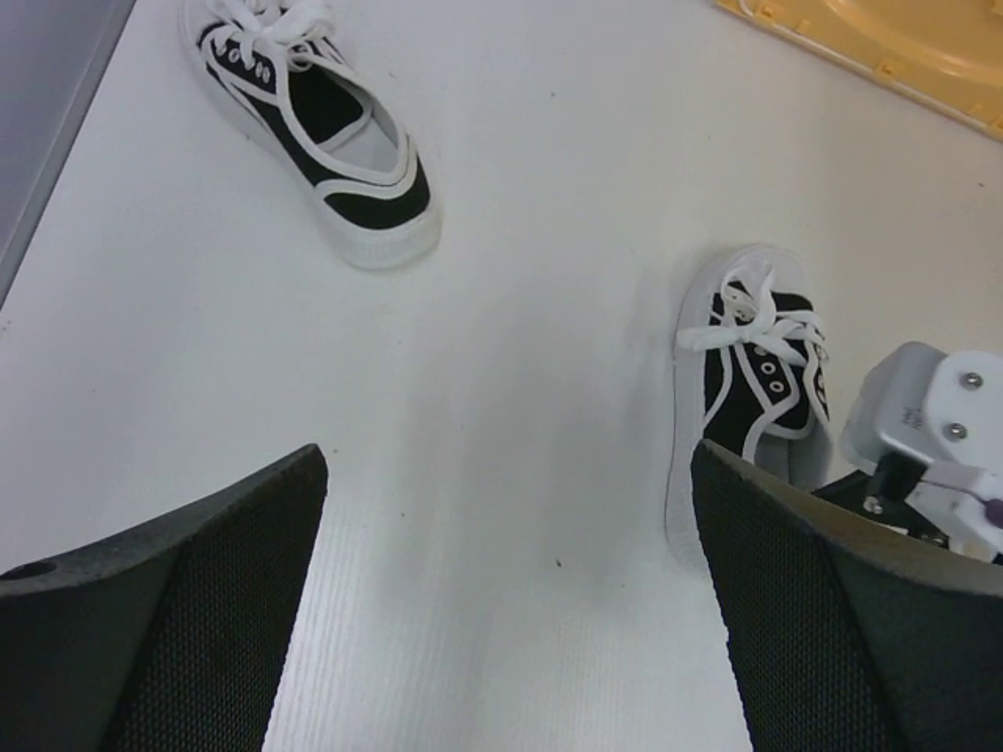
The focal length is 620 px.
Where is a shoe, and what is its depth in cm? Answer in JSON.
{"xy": [749, 343], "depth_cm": 41.9}
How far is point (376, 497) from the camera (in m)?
0.391
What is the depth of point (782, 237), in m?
0.506
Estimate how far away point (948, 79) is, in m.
0.549
